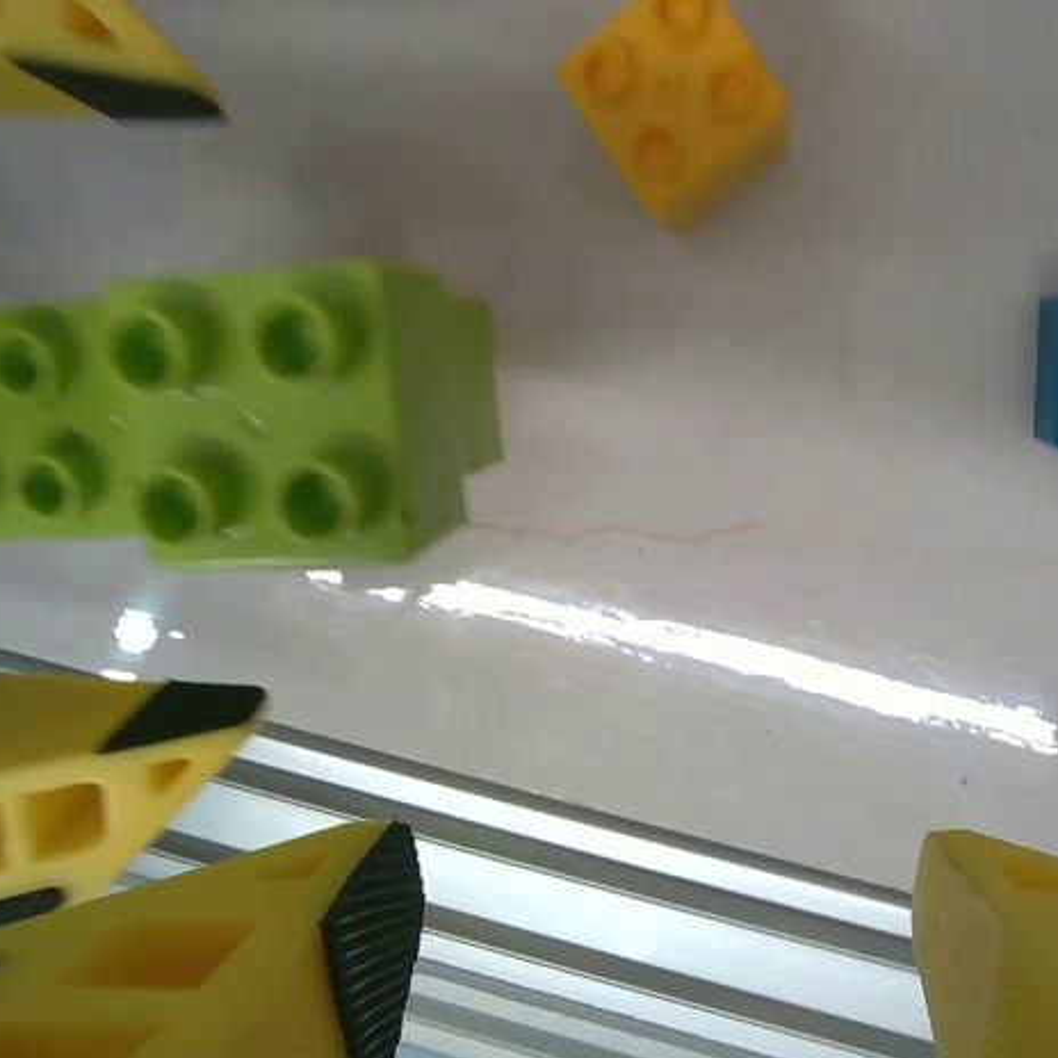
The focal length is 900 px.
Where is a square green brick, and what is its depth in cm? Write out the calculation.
Pixel: (26, 420)
Opposite edges: (25, 308), (32, 536)
Size in the image = sqrt((32 - 25)^2 + (536 - 308)^2) = 228 px
Actual size: about 3.0 cm
Depth = focal length * actual size / size in the image = 900 * 3.0 / 228 = 11.8 cm
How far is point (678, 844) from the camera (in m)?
0.240
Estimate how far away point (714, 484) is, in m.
0.215
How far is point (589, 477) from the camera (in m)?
0.219
